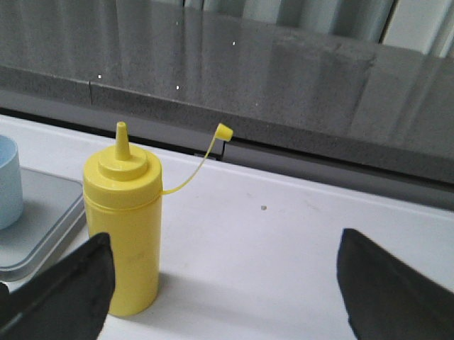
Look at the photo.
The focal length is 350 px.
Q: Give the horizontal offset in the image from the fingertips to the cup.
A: 22.0 centimeters to the left
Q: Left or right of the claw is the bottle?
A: Left
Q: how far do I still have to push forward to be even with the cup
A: 21.9 centimeters
